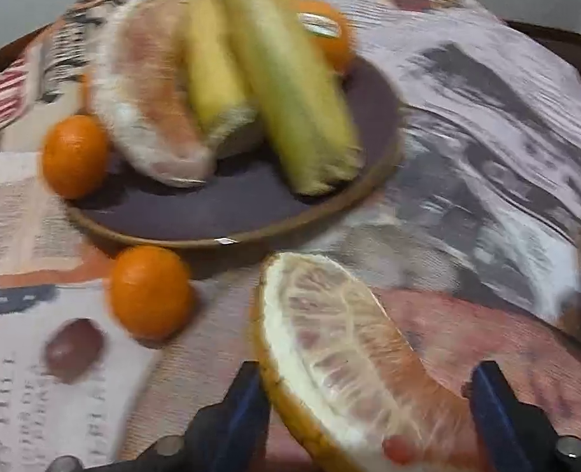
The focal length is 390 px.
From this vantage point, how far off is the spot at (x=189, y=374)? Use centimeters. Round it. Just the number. 13
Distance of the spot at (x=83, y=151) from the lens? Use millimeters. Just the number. 150
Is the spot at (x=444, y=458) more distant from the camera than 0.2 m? no
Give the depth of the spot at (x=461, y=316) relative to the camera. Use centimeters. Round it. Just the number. 13
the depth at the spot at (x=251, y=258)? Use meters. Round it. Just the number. 0.16
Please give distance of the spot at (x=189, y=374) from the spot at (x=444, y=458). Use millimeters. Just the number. 89
